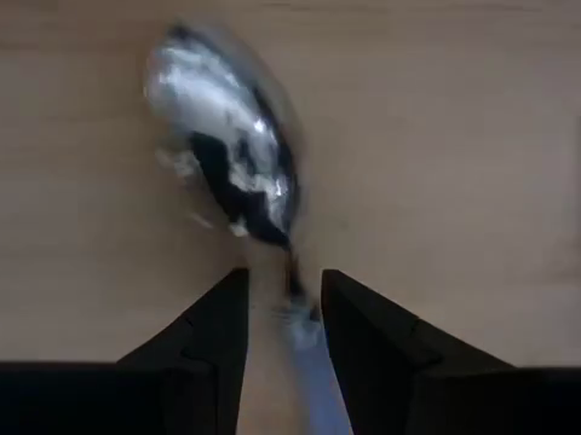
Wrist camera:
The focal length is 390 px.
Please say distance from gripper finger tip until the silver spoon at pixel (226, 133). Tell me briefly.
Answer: Around 48 mm, I'd say.
